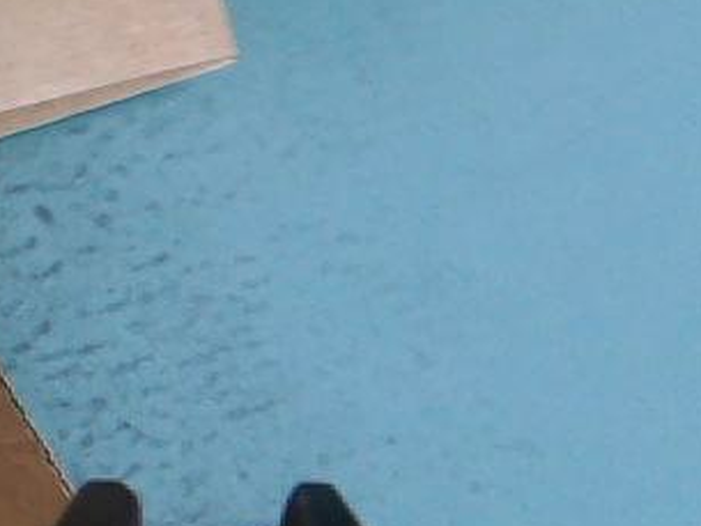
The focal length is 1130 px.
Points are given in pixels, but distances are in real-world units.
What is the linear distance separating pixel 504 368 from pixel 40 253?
144mm

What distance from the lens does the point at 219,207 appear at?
30.0 cm

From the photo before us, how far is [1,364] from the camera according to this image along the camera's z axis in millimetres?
273

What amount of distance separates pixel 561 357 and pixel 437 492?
0.188ft

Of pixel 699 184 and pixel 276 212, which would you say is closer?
pixel 276 212

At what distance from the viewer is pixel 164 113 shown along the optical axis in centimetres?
29.1

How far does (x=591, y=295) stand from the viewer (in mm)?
360

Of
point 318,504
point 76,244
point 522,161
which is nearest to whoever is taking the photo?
point 318,504

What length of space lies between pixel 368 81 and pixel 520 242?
6.9 cm

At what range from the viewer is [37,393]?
0.277 m

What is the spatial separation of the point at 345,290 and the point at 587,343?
8.5cm

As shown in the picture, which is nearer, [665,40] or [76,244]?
[76,244]

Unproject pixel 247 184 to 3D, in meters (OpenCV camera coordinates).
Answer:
(-0.028, -0.021, 0.304)

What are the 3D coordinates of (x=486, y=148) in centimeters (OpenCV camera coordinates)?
(3.9, -3.4, 34.0)

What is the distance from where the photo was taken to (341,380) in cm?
31.9

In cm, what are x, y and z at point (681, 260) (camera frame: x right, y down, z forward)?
(10.3, -0.1, 37.7)

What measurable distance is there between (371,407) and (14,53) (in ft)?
0.458

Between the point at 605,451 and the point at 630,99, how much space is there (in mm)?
108

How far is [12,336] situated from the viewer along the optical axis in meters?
0.274

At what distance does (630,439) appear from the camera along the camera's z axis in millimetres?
369

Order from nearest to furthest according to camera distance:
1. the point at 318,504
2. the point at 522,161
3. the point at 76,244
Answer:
1. the point at 318,504
2. the point at 76,244
3. the point at 522,161

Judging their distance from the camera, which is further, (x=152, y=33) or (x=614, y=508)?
(x=614, y=508)

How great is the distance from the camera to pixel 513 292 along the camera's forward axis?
347 millimetres
